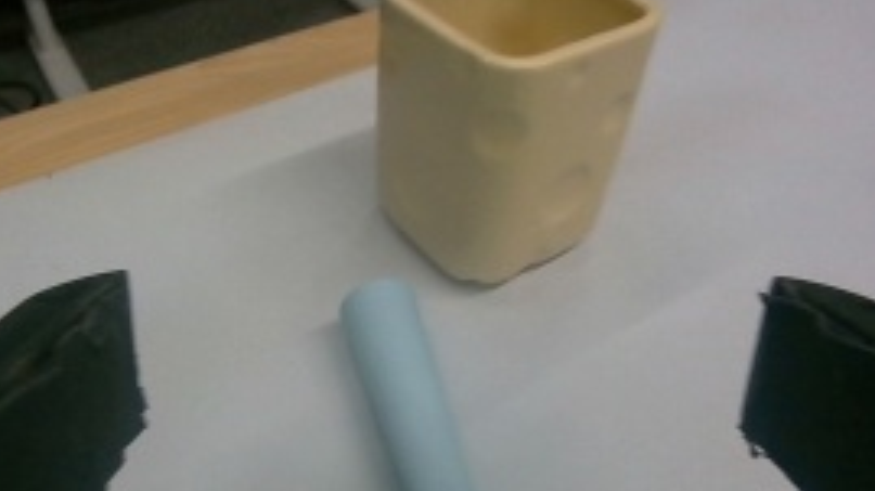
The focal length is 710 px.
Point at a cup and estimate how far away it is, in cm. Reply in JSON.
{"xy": [518, 34], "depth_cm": 30.8}
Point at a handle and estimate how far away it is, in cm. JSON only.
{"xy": [378, 313], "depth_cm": 26.8}
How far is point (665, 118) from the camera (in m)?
0.40
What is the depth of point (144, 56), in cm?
166.9
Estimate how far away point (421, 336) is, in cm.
26.6
